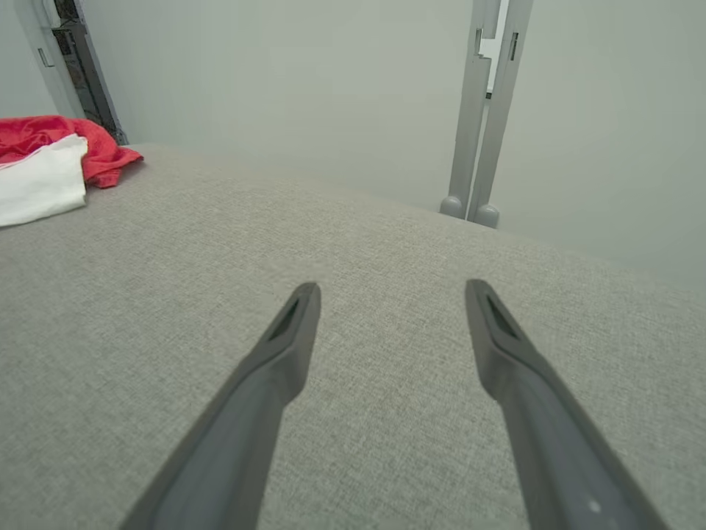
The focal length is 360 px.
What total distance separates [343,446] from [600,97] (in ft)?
1.820

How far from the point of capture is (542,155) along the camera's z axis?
0.543 metres

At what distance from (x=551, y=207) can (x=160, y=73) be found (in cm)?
93.8

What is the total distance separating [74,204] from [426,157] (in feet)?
1.688

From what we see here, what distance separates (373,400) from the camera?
0.547ft

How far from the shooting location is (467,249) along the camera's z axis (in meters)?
0.280

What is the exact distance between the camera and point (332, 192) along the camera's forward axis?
377 millimetres

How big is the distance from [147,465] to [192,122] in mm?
958

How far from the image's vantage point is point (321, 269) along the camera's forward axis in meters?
0.250

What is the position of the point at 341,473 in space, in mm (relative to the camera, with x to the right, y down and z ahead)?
(-4, 82, 142)

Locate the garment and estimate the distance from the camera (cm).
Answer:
(5,173), 34.9 cm

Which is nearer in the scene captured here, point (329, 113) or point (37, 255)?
point (37, 255)

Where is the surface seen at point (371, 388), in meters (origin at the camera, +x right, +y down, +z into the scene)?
(0.009, 0.059, 0.172)

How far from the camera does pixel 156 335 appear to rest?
0.674 feet

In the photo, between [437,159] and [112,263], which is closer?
[112,263]

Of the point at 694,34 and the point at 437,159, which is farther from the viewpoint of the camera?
the point at 437,159

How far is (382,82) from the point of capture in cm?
62.4

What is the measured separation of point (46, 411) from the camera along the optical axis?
171 millimetres
